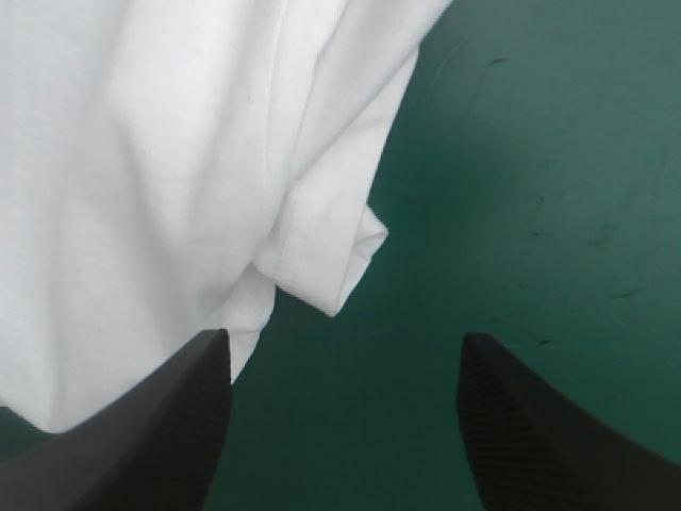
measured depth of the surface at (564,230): 17.6 centimeters
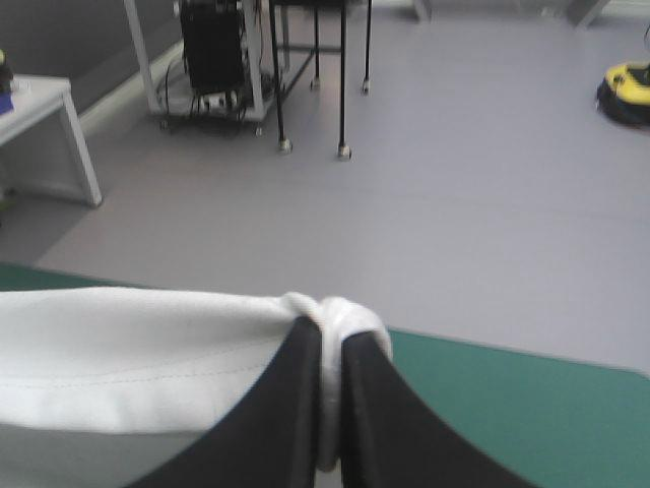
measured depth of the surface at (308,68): 369.0 centimeters
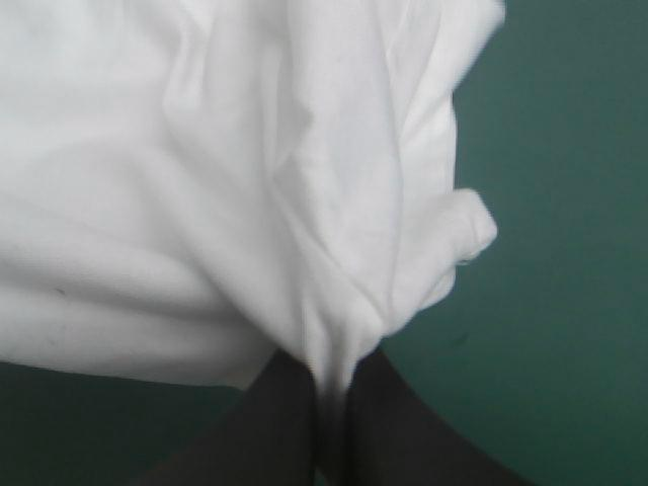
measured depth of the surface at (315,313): 11.7 centimeters
